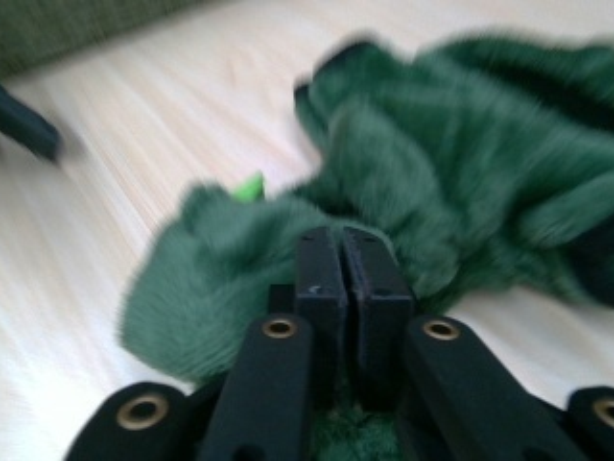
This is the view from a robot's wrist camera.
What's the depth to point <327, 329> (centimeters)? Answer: ~7.9 cm
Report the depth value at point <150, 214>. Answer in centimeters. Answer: ~19.6 cm
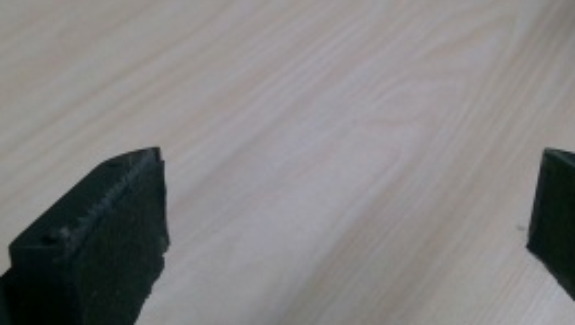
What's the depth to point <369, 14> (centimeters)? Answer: ~28.3 cm
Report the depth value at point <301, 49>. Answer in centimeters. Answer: ~26.9 cm
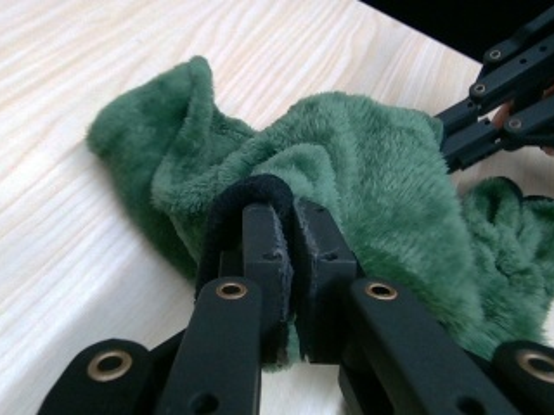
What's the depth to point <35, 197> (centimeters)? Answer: ~17.7 cm
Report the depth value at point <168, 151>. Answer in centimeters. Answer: ~18.2 cm
